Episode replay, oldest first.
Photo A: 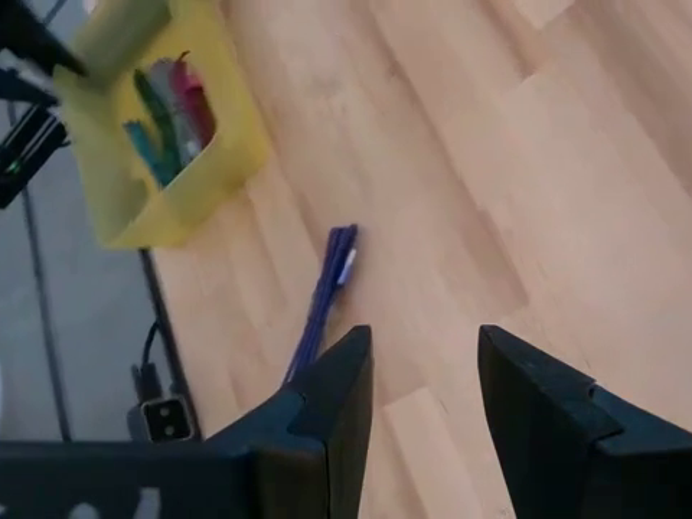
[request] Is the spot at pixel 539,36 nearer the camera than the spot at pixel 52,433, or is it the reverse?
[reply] the spot at pixel 539,36
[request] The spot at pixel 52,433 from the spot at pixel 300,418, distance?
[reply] 253.8 centimeters
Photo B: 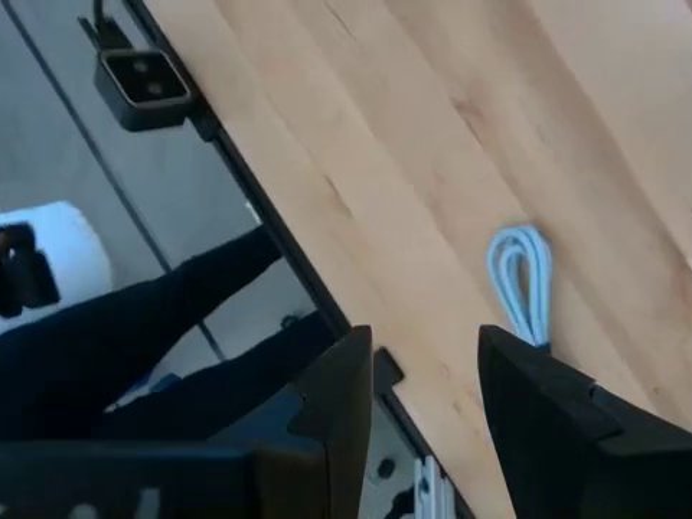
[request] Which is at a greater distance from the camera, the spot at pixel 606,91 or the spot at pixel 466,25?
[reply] the spot at pixel 466,25
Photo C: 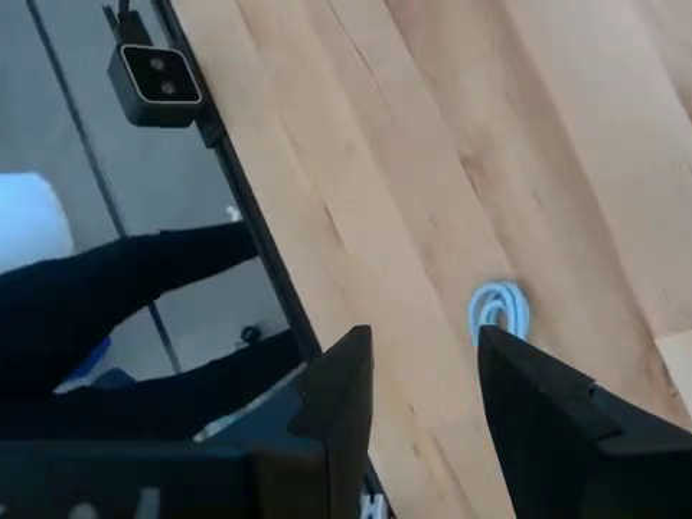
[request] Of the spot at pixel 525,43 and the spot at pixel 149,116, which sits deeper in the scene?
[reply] the spot at pixel 149,116
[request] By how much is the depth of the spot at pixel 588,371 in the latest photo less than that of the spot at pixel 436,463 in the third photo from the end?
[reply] 11.7 centimeters
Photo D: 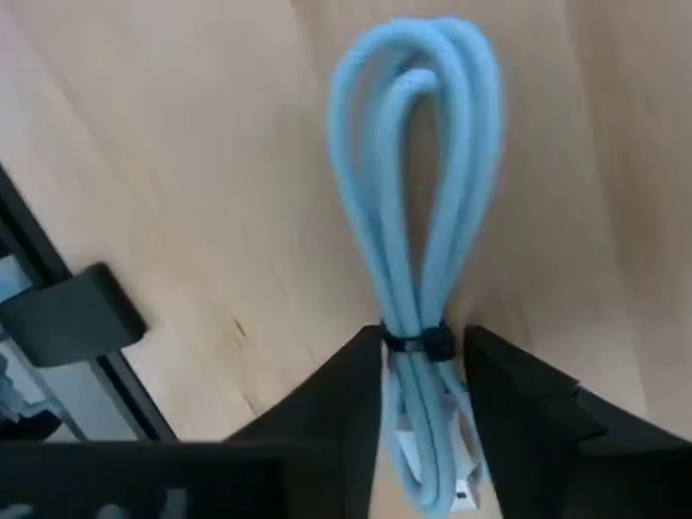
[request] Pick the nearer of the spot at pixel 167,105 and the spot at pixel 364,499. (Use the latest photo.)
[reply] the spot at pixel 364,499
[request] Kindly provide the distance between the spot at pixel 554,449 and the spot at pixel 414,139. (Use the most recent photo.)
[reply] 5.6 centimeters
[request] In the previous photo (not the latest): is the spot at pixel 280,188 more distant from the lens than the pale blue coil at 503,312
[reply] yes
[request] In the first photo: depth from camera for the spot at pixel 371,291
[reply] 37.2 centimeters
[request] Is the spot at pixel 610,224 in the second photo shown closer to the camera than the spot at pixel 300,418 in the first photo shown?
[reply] no
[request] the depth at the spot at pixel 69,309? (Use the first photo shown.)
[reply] 217.3 centimeters
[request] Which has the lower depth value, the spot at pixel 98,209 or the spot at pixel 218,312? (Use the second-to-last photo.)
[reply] the spot at pixel 218,312
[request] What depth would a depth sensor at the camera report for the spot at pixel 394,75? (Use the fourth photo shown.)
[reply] 7.9 centimeters
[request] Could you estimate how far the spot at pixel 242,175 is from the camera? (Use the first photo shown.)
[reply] 45.0 centimeters
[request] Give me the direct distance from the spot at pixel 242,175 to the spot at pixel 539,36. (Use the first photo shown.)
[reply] 27.8 centimeters
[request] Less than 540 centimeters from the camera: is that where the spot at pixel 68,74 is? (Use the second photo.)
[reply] yes
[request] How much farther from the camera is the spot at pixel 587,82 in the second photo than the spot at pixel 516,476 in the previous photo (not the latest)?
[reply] 10.0 centimeters
